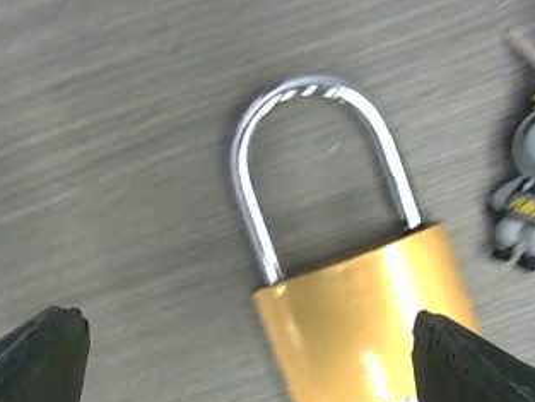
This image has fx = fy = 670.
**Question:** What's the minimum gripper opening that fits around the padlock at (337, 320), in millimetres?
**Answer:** around 55 millimetres

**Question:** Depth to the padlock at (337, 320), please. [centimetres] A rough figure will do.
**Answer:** around 21 centimetres

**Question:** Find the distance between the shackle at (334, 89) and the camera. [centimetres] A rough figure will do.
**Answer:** around 22 centimetres

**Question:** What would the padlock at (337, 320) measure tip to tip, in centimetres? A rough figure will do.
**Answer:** around 11 centimetres

